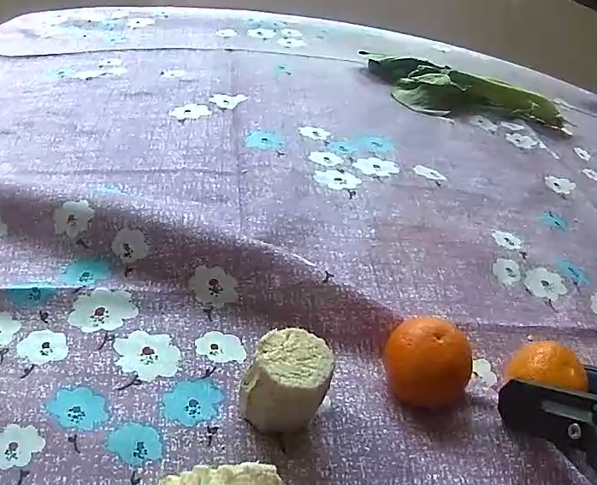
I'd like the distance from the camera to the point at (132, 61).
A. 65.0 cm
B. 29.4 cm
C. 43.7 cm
C
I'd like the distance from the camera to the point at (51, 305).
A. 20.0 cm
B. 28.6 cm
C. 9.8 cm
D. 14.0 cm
A
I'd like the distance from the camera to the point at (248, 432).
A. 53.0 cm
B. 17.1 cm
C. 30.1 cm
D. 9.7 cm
B
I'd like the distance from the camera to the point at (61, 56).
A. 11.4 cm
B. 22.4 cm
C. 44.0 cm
C
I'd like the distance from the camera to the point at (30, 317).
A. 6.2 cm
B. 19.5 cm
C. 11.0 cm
B
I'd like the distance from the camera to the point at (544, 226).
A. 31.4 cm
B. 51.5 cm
A
